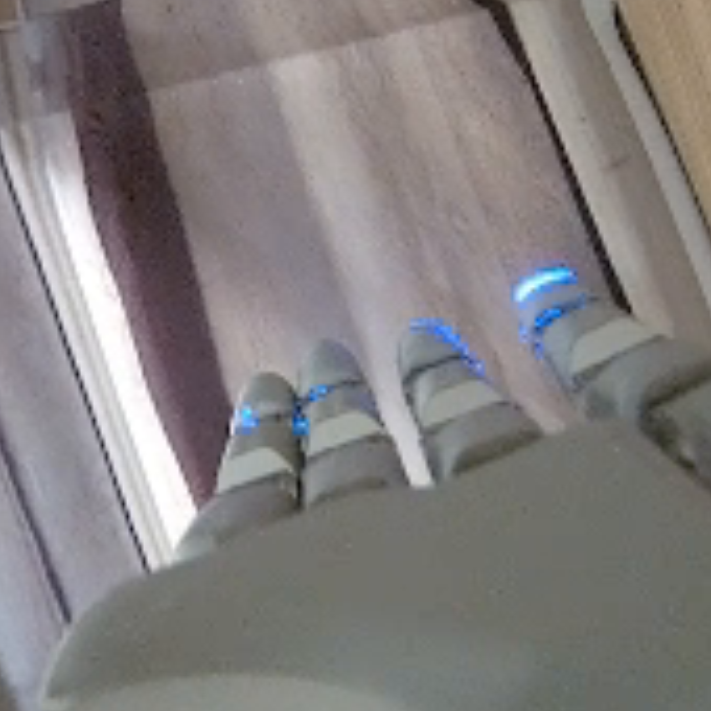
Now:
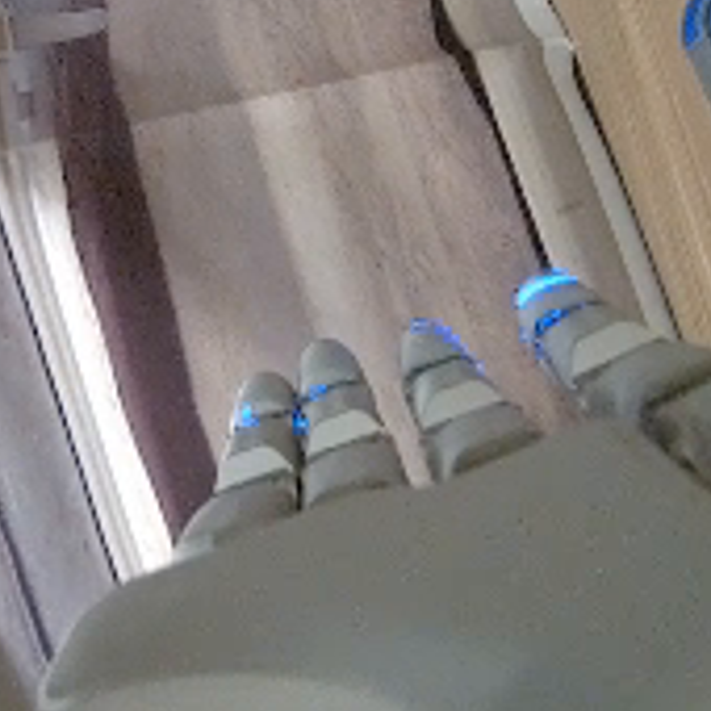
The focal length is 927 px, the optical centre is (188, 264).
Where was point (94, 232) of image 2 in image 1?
[112, 205]
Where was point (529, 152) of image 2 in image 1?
[570, 108]
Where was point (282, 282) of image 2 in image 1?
[311, 251]
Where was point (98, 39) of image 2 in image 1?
[111, 4]
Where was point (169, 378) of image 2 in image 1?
[194, 355]
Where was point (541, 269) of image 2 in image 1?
[586, 230]
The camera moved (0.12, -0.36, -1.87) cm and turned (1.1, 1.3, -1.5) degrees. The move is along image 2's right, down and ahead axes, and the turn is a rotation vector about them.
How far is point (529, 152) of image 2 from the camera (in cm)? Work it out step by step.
Same point in image 1: (570, 108)
Lens distortion: small, but non-square pixels can throw off triangulation
Depth by eye ≈ 43.2 cm
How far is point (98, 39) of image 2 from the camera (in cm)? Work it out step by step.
Same point in image 1: (111, 4)
Lens distortion: small, but non-square pixels can throw off triangulation
Depth by eye ≈ 45.5 cm
